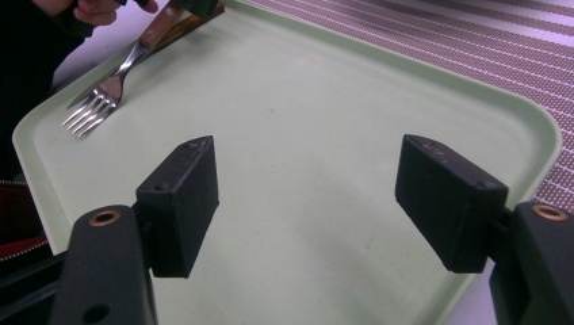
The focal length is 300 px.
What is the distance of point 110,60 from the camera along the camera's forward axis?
1.050 feet

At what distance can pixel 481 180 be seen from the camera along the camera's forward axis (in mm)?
74

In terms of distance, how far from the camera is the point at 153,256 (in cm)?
7.6

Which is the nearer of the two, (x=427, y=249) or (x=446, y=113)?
(x=427, y=249)

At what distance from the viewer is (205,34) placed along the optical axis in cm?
32.7

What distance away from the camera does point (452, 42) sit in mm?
236

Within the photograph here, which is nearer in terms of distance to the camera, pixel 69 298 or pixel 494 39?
pixel 69 298

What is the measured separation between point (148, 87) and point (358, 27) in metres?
0.21

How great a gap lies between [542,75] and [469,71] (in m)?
0.04

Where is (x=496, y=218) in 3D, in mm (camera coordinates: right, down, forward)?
(54, 15, 75)

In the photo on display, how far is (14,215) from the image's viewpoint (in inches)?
9.72

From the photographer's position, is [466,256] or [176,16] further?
[176,16]

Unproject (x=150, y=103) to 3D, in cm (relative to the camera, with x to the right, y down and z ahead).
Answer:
(-12.8, -5.5, 27.7)

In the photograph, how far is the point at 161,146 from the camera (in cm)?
23.9

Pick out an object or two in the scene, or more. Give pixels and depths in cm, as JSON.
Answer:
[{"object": "fork", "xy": [100, 100], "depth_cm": 29.5}]

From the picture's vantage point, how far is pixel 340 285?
0.489 ft

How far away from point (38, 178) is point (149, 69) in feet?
0.47

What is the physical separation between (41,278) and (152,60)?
307 millimetres
